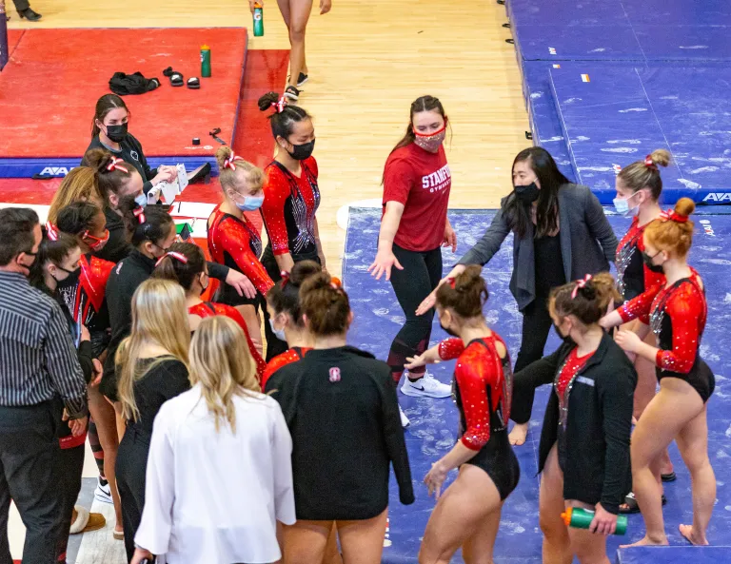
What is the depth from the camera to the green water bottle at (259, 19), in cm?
2010.2
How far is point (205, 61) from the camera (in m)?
17.89
